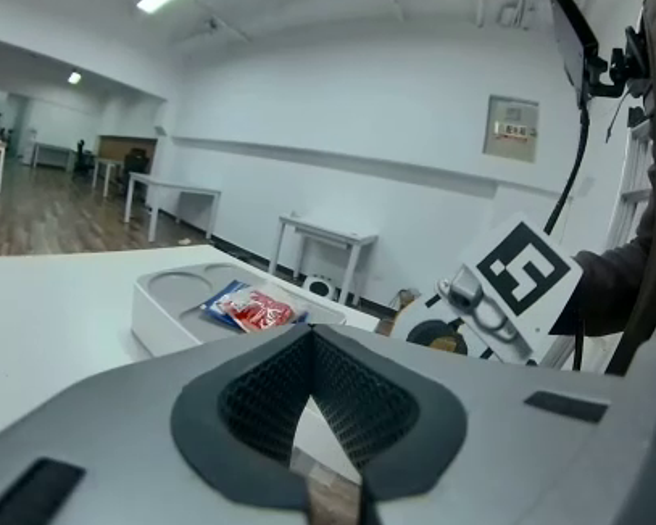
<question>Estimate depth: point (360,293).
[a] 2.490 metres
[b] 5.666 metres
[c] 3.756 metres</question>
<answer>[a]</answer>
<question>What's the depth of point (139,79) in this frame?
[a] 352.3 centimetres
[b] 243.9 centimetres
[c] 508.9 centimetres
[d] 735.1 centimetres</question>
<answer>[b]</answer>
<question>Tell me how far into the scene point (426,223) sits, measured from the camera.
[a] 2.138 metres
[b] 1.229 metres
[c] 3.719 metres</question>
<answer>[a]</answer>
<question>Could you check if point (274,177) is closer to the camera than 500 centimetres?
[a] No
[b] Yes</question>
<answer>[b]</answer>
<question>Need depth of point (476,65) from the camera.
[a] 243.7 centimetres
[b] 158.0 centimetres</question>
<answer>[b]</answer>
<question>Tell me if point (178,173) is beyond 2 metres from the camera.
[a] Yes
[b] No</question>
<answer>[a]</answer>
